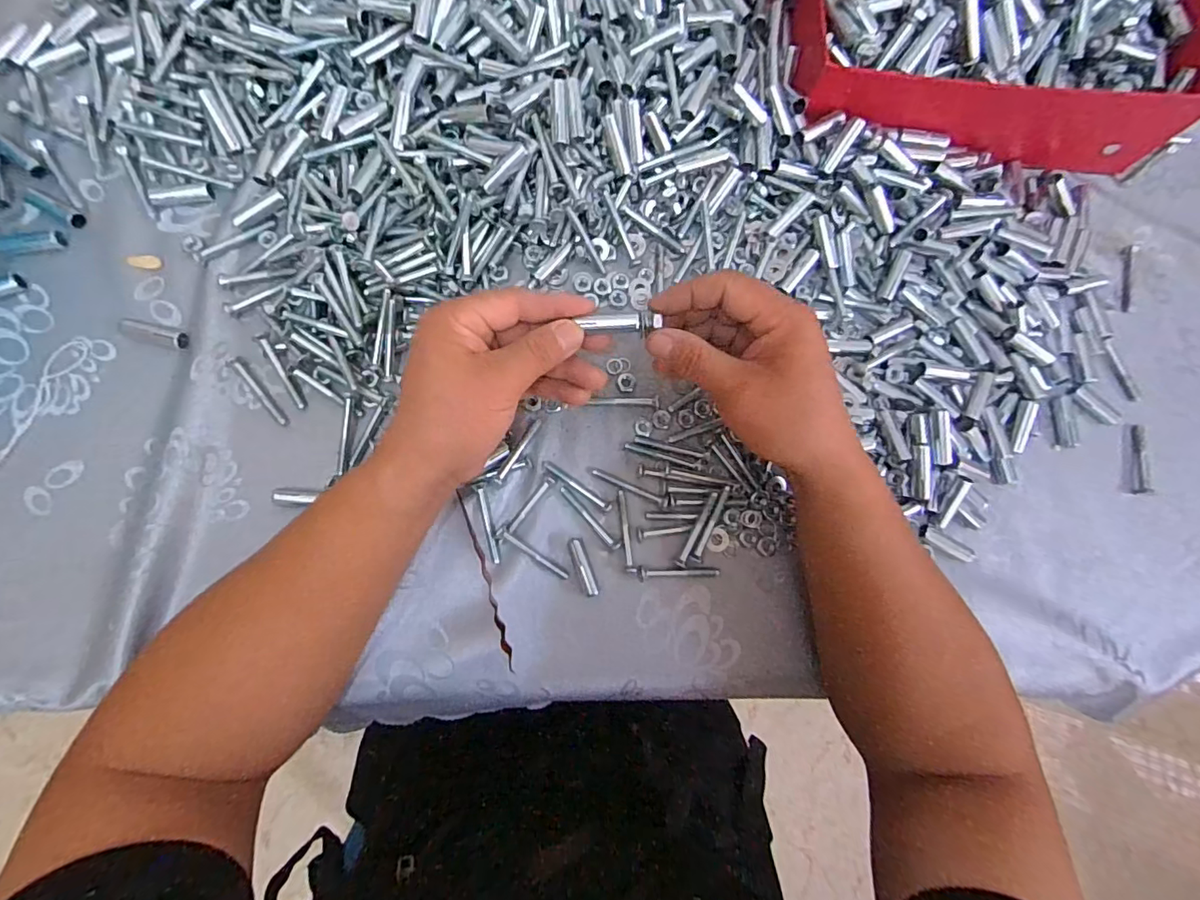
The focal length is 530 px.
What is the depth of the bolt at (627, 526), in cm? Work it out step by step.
Edges: (619, 490), (631, 572)
Physical span ≈ 5.7 cm
Span in pixels = √((631 - 619)² + (572 - 490)²) = 83 px
Distance = focal length × physical span / span in pixels = 530 × 5.7 / 83 = 36.4 cm
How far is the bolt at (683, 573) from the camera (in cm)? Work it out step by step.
Edges: (636, 573), (719, 572)
Physical span ≈ 5.7 cm
Span in pixels = √((719 - 636)² + (573 - 572)²) = 83 px
Distance = focal length × physical span / span in pixels = 530 × 5.7 / 83 = 36.4 cm
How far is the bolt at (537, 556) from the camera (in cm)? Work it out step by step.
Edges: (498, 530), (568, 579)
Physical span ≈ 5.7 cm
Span in pixels = √((568 - 498)² + (579 - 530)²) = 85 px
Distance = focal length × physical span / span in pixels = 530 × 5.7 / 85 = 35.5 cm
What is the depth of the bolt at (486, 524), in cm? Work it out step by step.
Edges: (478, 483), (497, 564)
Physical span ≈ 5.6 cm
Span in pixels = √((497 - 478)² + (564 - 483)²) = 83 px
Distance = focal length × physical span / span in pixels = 530 × 5.6 / 83 = 35.8 cm
